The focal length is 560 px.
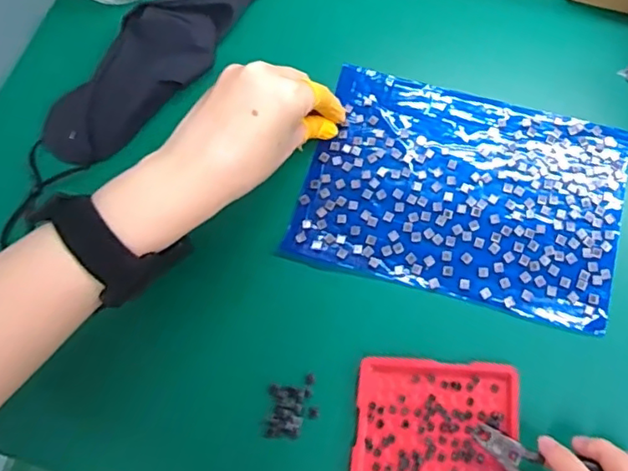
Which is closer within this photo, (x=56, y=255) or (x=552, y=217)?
(x=56, y=255)

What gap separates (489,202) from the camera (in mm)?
388

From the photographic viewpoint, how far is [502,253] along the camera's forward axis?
0.380 metres

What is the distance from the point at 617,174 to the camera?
14.60 inches

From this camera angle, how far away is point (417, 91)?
0.417 meters

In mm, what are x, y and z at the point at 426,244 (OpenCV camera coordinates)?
(81, 6, 393)

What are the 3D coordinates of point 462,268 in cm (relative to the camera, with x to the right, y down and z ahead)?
(10.5, 2.2, 38.4)

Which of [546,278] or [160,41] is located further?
[160,41]

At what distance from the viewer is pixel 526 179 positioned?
38.6 centimetres

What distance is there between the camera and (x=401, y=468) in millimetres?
369

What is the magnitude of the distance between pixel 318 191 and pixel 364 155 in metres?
0.043

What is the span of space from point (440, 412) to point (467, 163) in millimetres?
168

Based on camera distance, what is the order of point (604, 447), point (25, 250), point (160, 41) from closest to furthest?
1. point (604, 447)
2. point (25, 250)
3. point (160, 41)

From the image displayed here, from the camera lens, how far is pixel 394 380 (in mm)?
379

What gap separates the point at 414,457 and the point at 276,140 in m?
0.214

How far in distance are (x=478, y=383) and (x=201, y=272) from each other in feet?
0.675

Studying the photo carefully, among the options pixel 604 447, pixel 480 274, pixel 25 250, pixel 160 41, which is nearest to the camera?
pixel 604 447

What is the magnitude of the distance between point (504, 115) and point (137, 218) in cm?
25.8

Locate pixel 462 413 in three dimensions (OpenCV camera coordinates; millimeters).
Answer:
(97, 111, 367)

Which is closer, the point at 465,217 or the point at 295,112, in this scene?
the point at 295,112

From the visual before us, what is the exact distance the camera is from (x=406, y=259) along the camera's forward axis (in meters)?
0.395

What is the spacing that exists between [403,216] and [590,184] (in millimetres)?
139

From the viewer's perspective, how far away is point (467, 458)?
364 millimetres
